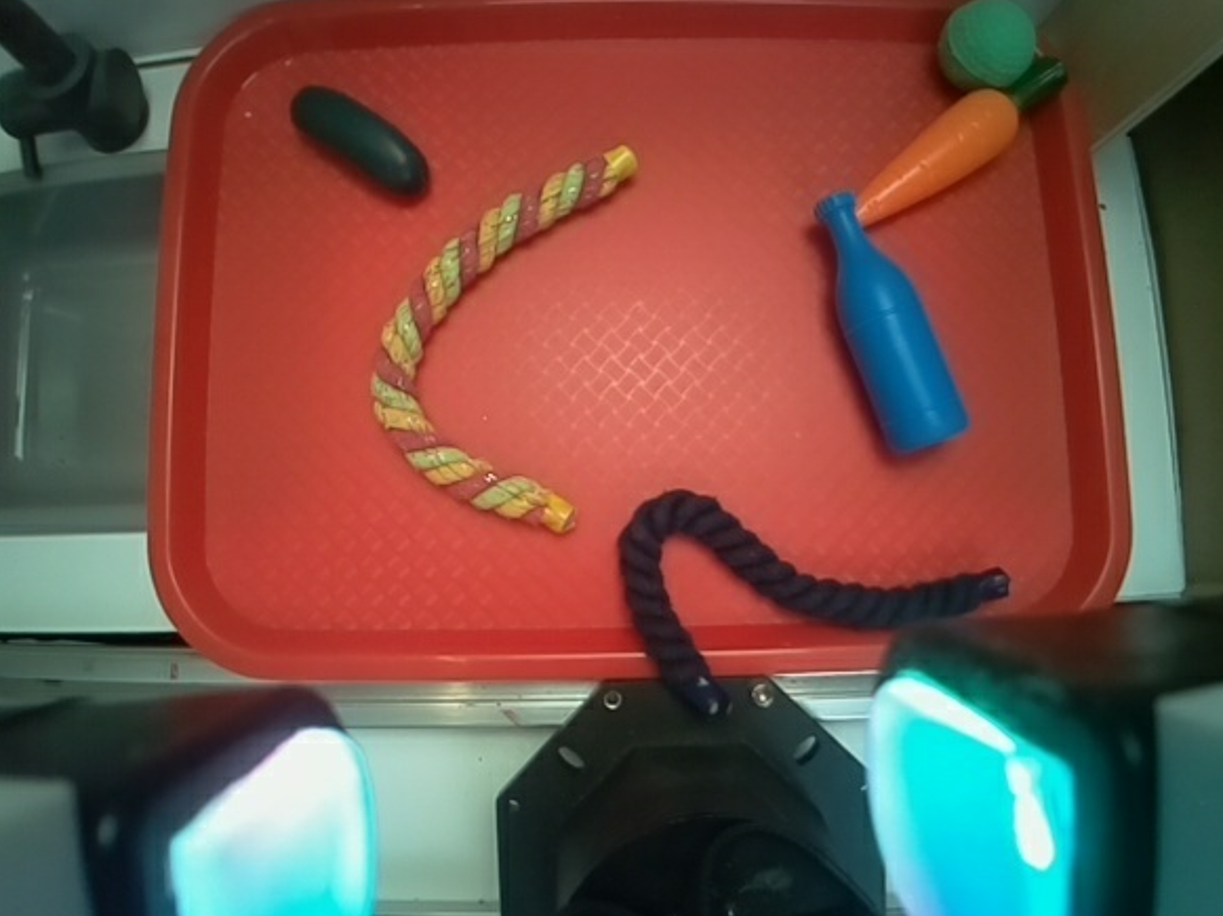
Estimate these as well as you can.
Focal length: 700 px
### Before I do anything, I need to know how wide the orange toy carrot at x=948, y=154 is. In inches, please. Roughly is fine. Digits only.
1

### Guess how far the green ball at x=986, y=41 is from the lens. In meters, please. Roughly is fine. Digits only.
0.27

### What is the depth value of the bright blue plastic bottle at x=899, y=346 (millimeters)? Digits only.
258

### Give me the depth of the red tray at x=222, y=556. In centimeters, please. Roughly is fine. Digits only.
27

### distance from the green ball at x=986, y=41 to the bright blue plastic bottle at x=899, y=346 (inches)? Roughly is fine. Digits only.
6

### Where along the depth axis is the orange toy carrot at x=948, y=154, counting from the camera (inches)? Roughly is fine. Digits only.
11

